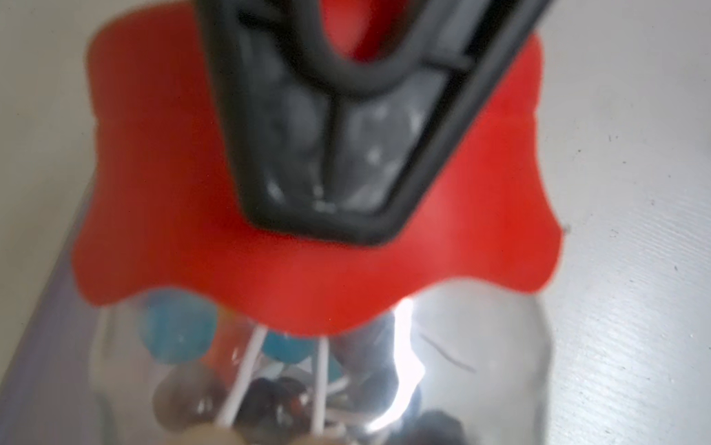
Operator: Estimate depth: pixel [36, 146]. Roughly is fine.
Robot: 364 millimeters
Operator: Camera-to-pixel [710, 383] range? Roughly is fine.
Robot: 299 millimeters
Operator: I need to know which of pixel [671, 256] and pixel [32, 10] is farther from the camera.
Robot: pixel [32, 10]
